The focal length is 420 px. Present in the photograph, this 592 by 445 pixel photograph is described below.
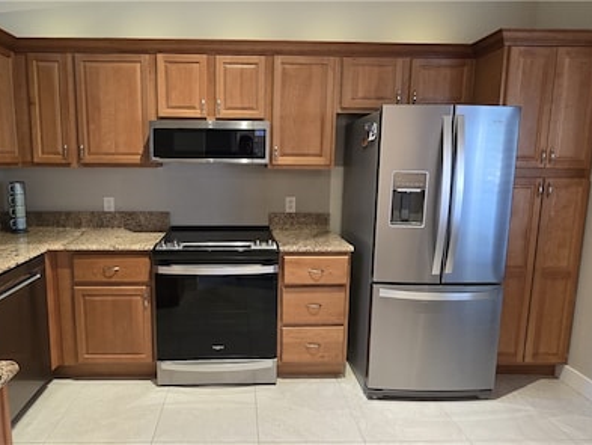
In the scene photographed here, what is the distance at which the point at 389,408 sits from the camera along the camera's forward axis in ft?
8.11

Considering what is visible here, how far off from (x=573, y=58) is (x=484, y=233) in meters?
1.13

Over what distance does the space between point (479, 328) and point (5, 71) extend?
3.19 meters

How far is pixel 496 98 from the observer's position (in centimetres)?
262

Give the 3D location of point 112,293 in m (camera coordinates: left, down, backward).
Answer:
(1.11, 0.43, -2.39)

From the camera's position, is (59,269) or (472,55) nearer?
(59,269)

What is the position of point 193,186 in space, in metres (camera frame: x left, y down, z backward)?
(0.76, -0.26, -2.97)

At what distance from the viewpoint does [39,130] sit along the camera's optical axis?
8.25 ft

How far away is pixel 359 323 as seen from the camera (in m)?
2.69

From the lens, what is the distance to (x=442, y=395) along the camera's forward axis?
2581mm

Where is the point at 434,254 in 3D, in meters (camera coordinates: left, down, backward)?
(-0.74, 0.17, -2.40)

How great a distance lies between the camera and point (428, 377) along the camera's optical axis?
2532 millimetres

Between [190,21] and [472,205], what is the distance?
2.18m

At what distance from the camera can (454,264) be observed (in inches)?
95.6

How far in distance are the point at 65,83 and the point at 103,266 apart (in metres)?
1.19

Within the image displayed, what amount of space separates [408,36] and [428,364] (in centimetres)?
221

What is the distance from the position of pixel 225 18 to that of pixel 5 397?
2.65 m

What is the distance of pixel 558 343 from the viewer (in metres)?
2.83

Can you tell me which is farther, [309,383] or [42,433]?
[309,383]

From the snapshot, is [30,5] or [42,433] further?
[30,5]

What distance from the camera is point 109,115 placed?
2552 mm
